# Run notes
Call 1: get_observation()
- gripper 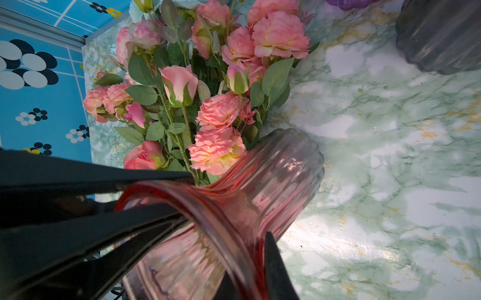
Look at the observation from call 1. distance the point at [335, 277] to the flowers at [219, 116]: 275 mm
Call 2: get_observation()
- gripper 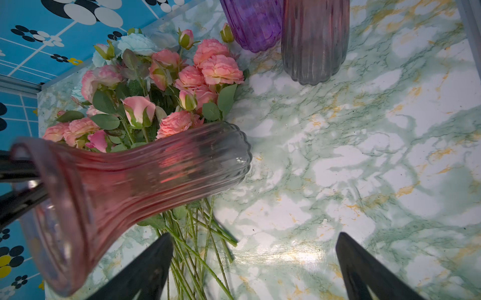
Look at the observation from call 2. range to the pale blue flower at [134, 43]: 298 mm
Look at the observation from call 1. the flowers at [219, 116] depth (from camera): 213 mm
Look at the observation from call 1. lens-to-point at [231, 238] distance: 77 mm
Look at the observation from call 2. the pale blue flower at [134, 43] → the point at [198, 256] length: 381 mm
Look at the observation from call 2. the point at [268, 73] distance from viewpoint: 334 mm
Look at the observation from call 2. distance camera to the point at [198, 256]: 316 mm
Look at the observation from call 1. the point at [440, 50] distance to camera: 155 mm
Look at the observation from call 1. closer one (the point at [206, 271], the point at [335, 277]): The point at [206, 271]
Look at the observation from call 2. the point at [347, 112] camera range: 288 mm
